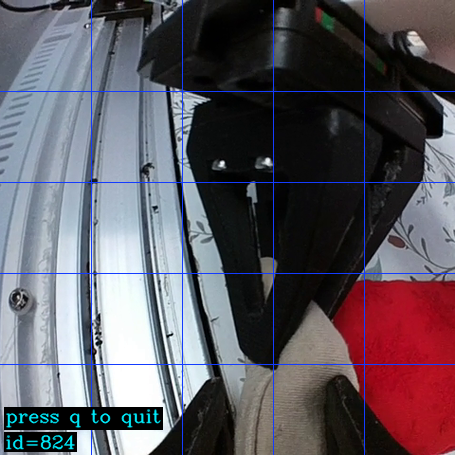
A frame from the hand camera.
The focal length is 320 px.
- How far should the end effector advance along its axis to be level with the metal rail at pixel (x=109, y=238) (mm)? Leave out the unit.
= 55
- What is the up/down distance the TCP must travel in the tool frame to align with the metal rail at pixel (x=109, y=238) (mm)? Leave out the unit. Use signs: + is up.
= 26
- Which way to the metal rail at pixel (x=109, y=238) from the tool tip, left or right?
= left
